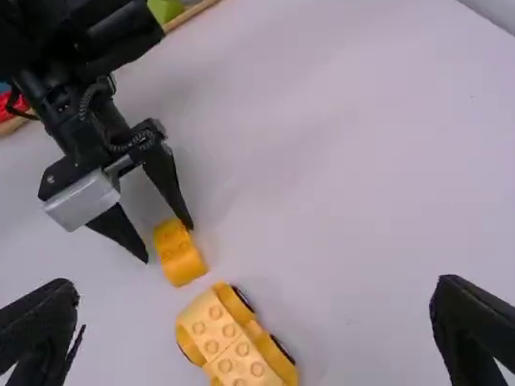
Query: How long is the yellow plastic block near column 181, row 261?
Result: Approximately 57 mm.
Query: Which of the yellow car near column 221, row 337 and the yellow plastic block near column 181, row 261 is the camera farther from?
Result: The yellow plastic block.
Query: how wide would u say the yellow plastic block near column 181, row 261 is
Result: Approximately 32 mm.
